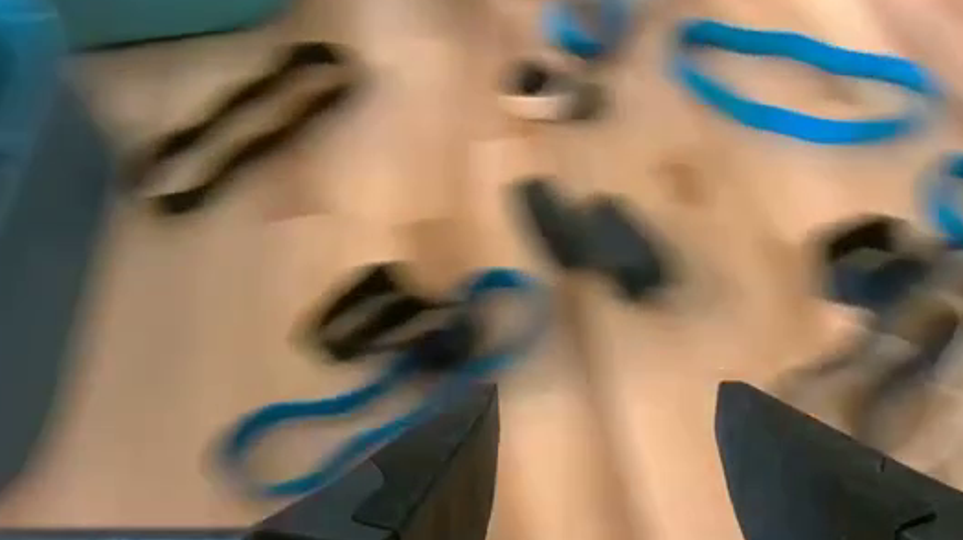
gripper has to go left to reach the teal basket @ (122, 8)? yes
How far off is the teal basket @ (122, 8) from whoever took this picture in cm? about 37 centimetres
